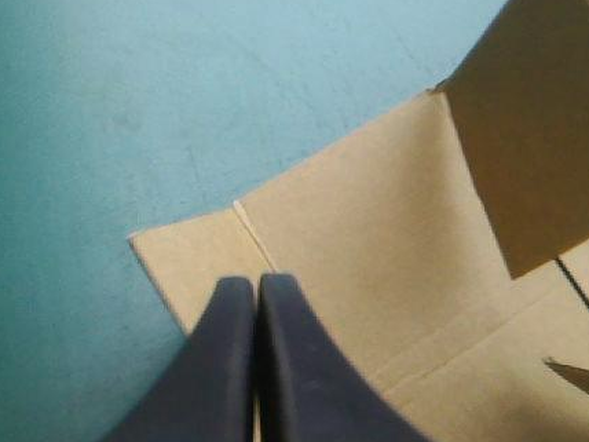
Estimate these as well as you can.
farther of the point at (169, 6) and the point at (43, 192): point at (169, 6)
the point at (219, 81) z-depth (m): 0.39
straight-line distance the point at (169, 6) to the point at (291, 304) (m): 0.35
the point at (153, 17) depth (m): 0.40
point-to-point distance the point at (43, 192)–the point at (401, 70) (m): 0.23
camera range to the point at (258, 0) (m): 0.43
